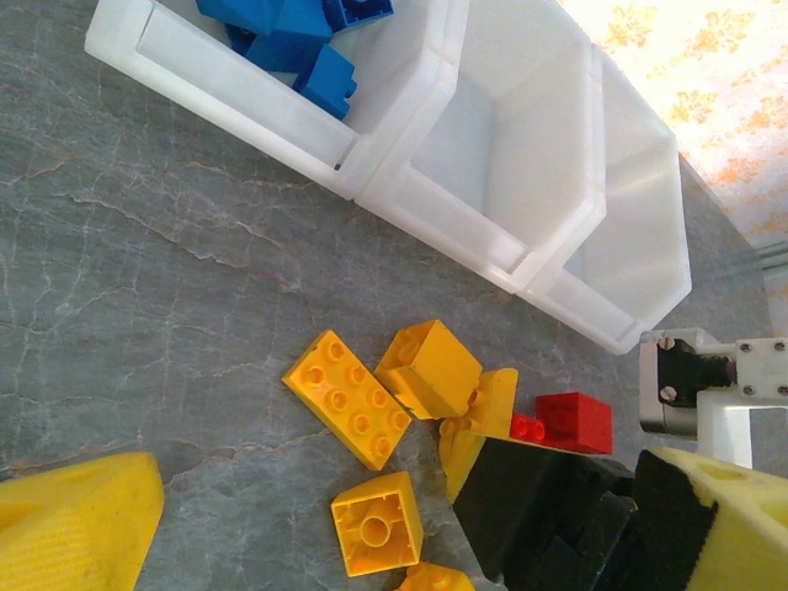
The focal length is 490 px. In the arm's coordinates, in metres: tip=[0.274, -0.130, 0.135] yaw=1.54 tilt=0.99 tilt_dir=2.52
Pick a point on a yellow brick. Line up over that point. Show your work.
Yellow brick: at (427, 369)
Going straight down, the gripper lands at: (187, 467)
Gap right in the image ~ 0.097 m
Gap up in the image ~ 0.043 m
Image right, in the arm's axes = (cos(yaw), sin(yaw)) = (cos(1.54), sin(1.54)) = (0.031, 1.000)
Image up, in the arm's axes = (-sin(yaw), cos(yaw)) = (-1.000, 0.031)
Move = gap right * image right + gap up * image up = 0.097 * (0.031, 1.000) + 0.043 * (-1.000, 0.031) = (-0.040, 0.098) m
New position = tip + move = (0.274, -0.130) + (-0.040, 0.098) = (0.234, -0.032) m
Length of the move = sqrt((-0.040)**2 + 0.098**2) = 0.106 m
Already lined up (within 0.02 m)? 0.106 >= 0.02, so no
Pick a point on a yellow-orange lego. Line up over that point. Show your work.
Yellow-orange lego: at (333, 382)
Going straight down, the gripper lands at: (187, 467)
Gap right in the image ~ 0.058 m
Gap up in the image ~ 0.036 m
Image right, in the arm's axes = (cos(yaw), sin(yaw)) = (cos(1.54), sin(1.54)) = (0.031, 1.000)
Image up, in the arm's axes = (-sin(yaw), cos(yaw)) = (-1.000, 0.031)
Move = gap right * image right + gap up * image up = 0.058 * (0.031, 1.000) + 0.036 * (-1.000, 0.031) = (-0.034, 0.059) m
New position = tip + move = (0.274, -0.130) + (-0.034, 0.059) = (0.240, -0.071) m
Length of the move = sqrt((-0.034)**2 + 0.059**2) = 0.068 m
Already lined up (within 0.02 m)? 0.068 >= 0.02, so no
